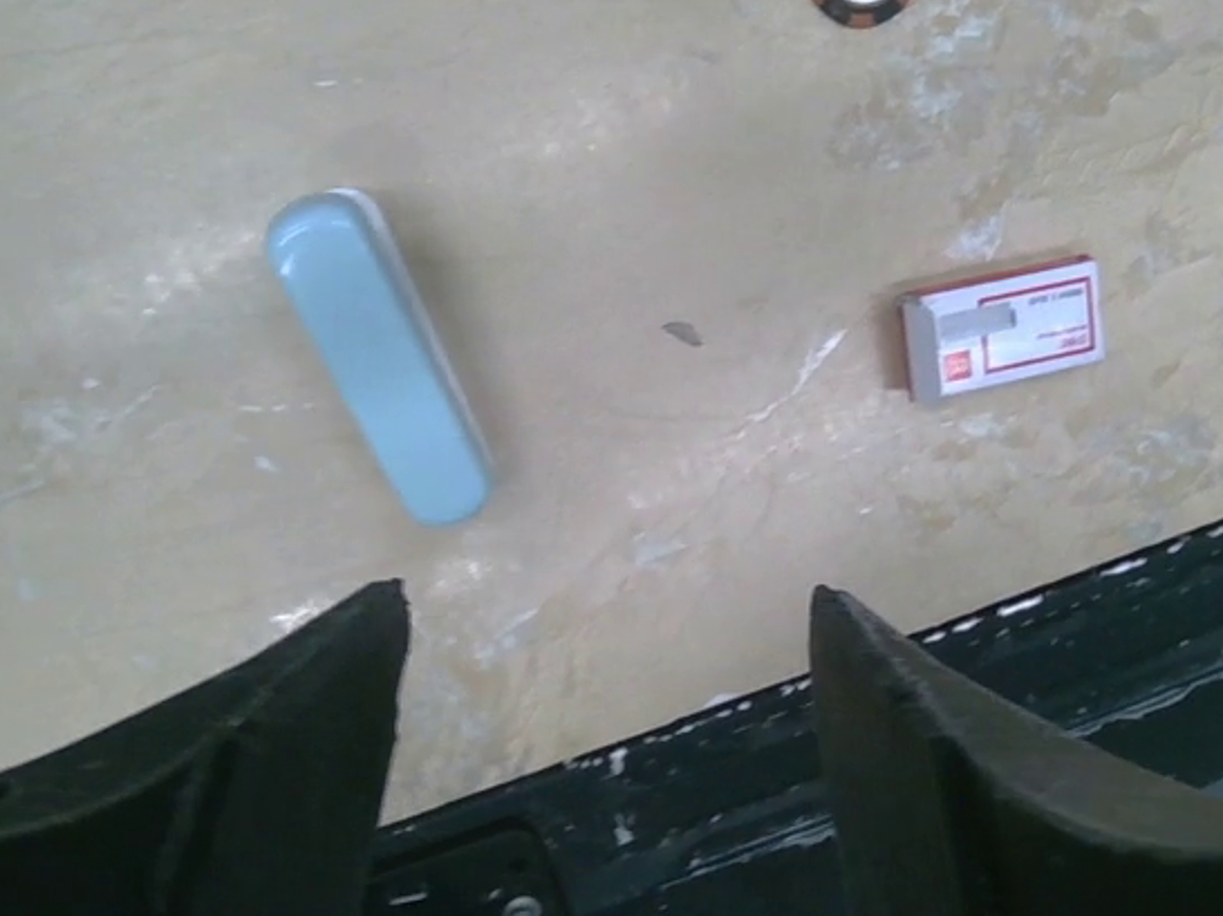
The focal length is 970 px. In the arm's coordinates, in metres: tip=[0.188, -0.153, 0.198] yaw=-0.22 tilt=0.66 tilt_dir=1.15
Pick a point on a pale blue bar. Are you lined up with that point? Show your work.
Pale blue bar: pixel (377, 354)
Spot straight below the gripper: (549, 410)
Offset right in the image ≈ -0.051 m
Offset up in the image ≈ 0.025 m
Image right, in the arm's axes = (cos(yaw), sin(yaw)) = (cos(-0.22), sin(-0.22)) = (0.976, -0.218)
Image up, in the arm's axes = (-sin(yaw), cos(yaw)) = (0.218, 0.976)
Move = offset right * image right + offset up * image up = -0.051 * (0.976, -0.218) + 0.025 * (0.218, 0.976) = (-0.044, 0.036) m
Target = tip + move = (0.188, -0.153) + (-0.044, 0.036) = (0.144, -0.117) m
Length of the move = sqrt((-0.044)^2 + 0.036^2) = 0.057 m
Lined up (within 0.02 m)? 0.057 >= 0.02, so no
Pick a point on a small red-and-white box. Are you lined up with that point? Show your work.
Small red-and-white box: pixel (1006, 328)
Spot straight below the gripper: (549, 410)
Offset right in the image ≈ 0.159 m
Offset up in the image ≈ 0.028 m
Image right, in the arm's axes = (cos(yaw), sin(yaw)) = (cos(-0.22), sin(-0.22)) = (0.976, -0.218)
Image up, in the arm's axes = (-sin(yaw), cos(yaw)) = (0.218, 0.976)
Move = offset right * image right + offset up * image up = 0.159 * (0.976, -0.218) + 0.028 * (0.218, 0.976) = (0.161, -0.007) m
Target = tip + move = (0.188, -0.153) + (0.161, -0.007) = (0.349, -0.160) m
Length of the move = sqrt(0.161^2 + (-0.007)^2) = 0.161 m
Lined up (within 0.02 m)? 0.161 >= 0.02, so no
